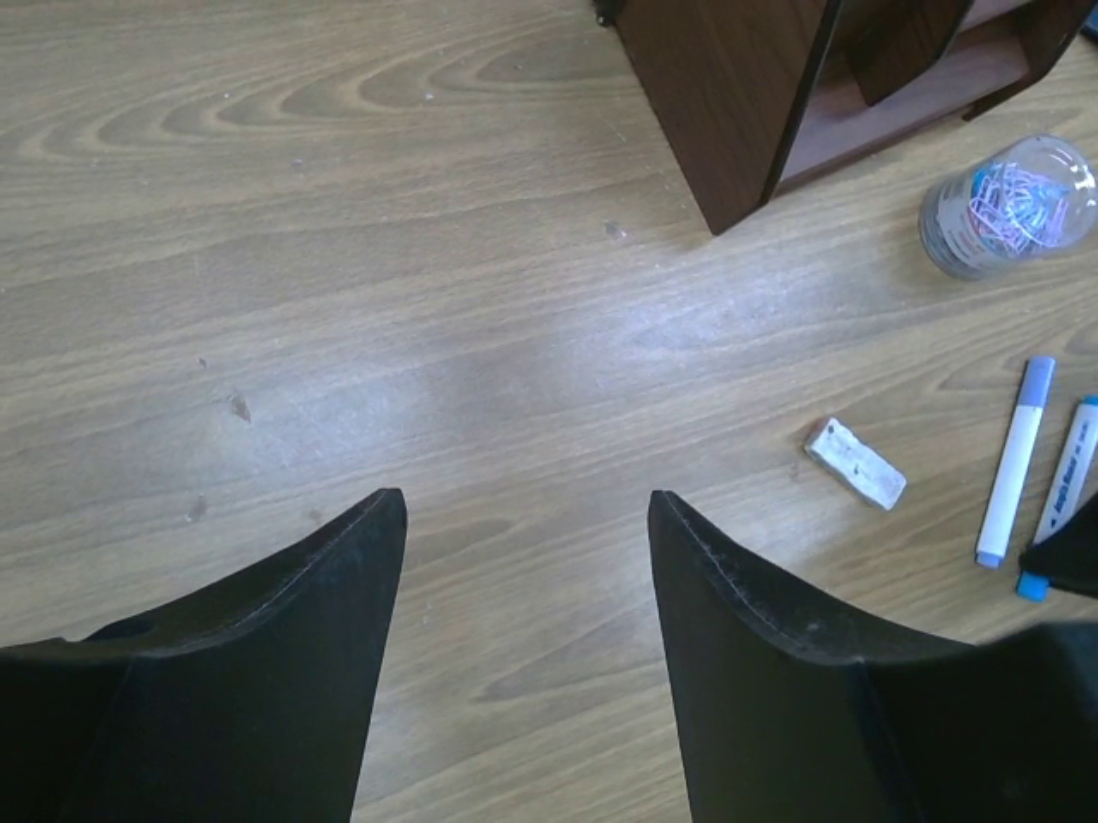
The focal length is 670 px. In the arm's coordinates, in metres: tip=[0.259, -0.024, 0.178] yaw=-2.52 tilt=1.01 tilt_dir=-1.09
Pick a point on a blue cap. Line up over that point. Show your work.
Blue cap: pixel (1038, 372)
Going straight down, the gripper lands at: (466, 503)
Error right in the picture ≈ 0.316 m
Error up in the picture ≈ 0.070 m
Picture right, in the arm's axes = (cos(yaw), sin(yaw)) = (cos(-2.52), sin(-2.52)) = (-0.813, -0.582)
Picture up, in the arm's axes = (-sin(yaw), cos(yaw)) = (0.582, -0.813)
Move = error right × picture right + error up × picture up = 0.316 × (-0.813, -0.582) + 0.070 × (0.582, -0.813) = (-0.216, -0.241) m
New position = tip + move = (0.259, -0.024) + (-0.216, -0.241) = (0.043, -0.265) m
Distance to move = √((-0.216)² + (-0.241)²) = 0.324 m
Lined up before the move (within 0.02 m)? 0.324 ≥ 0.02, so no
